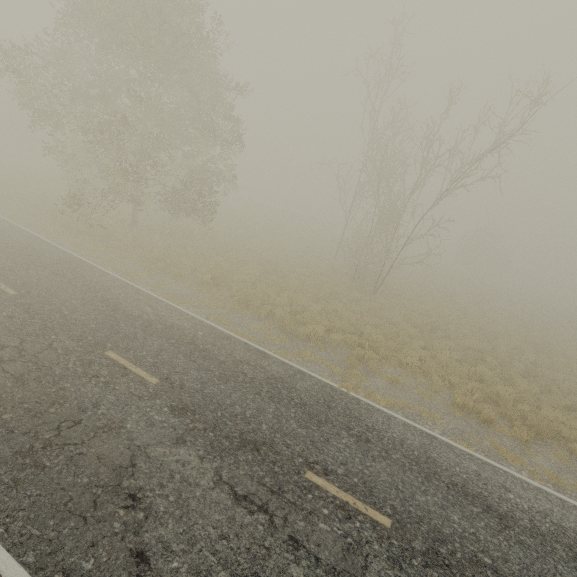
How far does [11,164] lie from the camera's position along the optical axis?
28289 mm

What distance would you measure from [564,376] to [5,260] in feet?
82.3

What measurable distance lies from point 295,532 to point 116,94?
75.8ft

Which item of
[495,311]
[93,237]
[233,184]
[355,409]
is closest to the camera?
[355,409]

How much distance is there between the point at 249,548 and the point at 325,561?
48.4 inches

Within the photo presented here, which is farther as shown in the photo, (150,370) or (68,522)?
(150,370)

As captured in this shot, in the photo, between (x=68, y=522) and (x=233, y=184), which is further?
(x=233, y=184)

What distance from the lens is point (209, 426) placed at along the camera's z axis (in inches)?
277

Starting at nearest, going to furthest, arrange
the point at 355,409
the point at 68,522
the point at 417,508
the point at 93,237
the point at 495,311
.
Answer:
the point at 68,522
the point at 417,508
the point at 355,409
the point at 93,237
the point at 495,311

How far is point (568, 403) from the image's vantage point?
12.7 meters

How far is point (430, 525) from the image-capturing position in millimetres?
6101

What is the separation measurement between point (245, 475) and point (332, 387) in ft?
13.9

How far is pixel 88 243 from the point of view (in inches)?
644

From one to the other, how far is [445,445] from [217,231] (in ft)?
71.7

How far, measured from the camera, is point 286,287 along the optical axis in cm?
1698

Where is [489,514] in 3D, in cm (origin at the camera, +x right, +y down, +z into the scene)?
(428, 480, 669)

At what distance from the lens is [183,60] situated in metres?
17.3

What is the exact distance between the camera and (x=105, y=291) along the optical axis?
11648 millimetres

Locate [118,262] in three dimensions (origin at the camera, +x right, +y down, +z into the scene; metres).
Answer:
(-7.77, -1.20, 14.95)

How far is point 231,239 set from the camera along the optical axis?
23.8 meters

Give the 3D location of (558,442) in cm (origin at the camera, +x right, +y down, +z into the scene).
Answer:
(901, 513, 1039)

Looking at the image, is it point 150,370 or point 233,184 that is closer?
point 150,370
